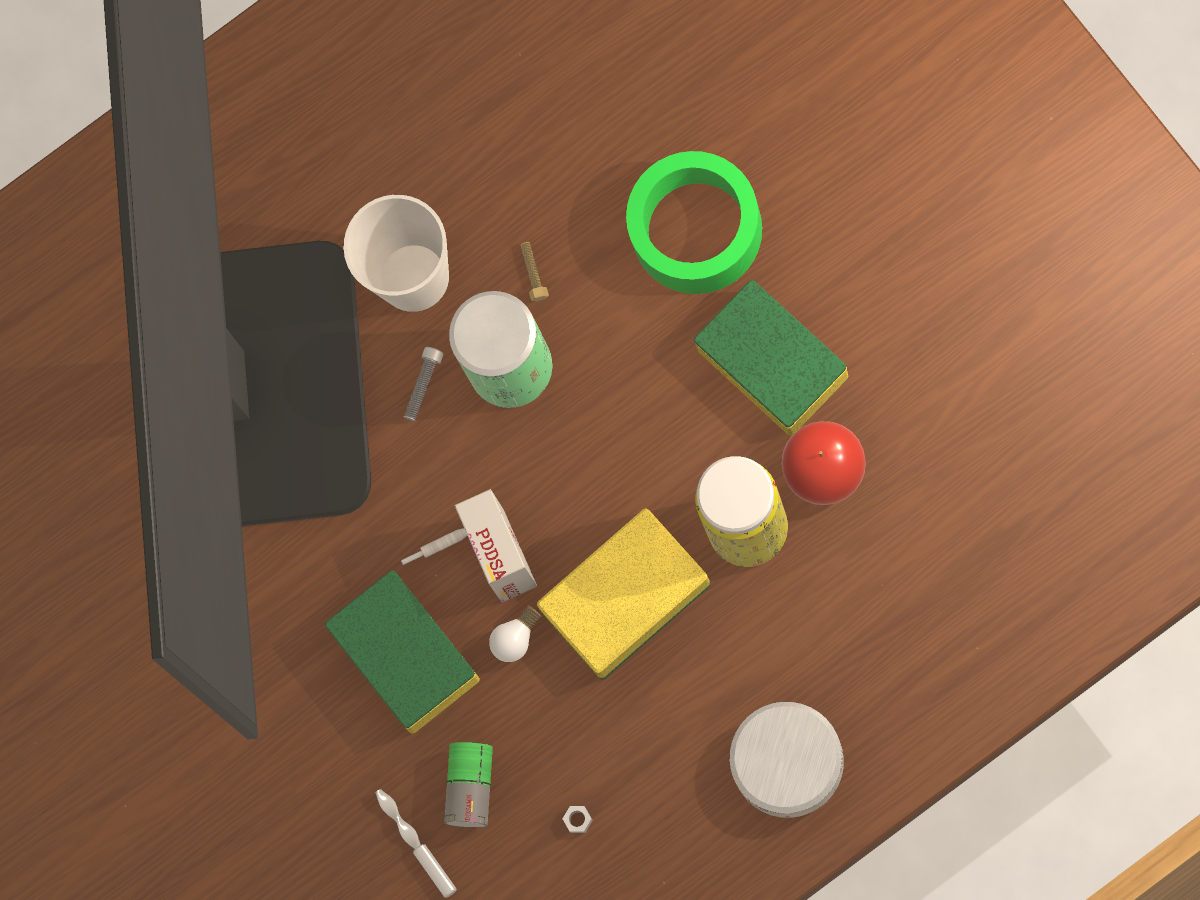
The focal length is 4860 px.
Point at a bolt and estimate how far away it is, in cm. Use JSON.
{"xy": [423, 381], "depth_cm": 378.5}
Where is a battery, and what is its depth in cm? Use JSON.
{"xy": [468, 784], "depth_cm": 369.5}
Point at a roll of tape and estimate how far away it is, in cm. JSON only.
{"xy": [677, 177], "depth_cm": 378.0}
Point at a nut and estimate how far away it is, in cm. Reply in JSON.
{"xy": [575, 810], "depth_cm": 370.5}
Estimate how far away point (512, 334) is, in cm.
367.1
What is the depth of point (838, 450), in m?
3.693
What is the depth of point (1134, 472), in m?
3.725
